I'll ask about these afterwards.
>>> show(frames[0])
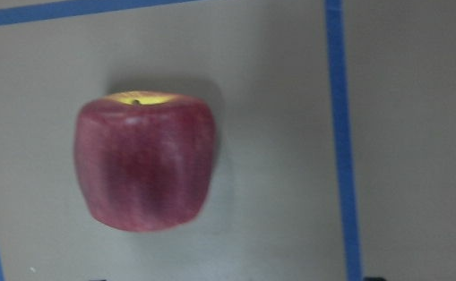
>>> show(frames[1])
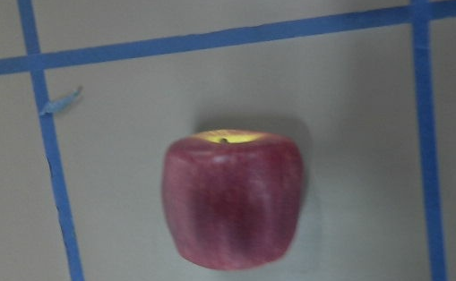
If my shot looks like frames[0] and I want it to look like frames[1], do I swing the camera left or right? left
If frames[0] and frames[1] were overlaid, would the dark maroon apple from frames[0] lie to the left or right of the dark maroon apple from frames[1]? left
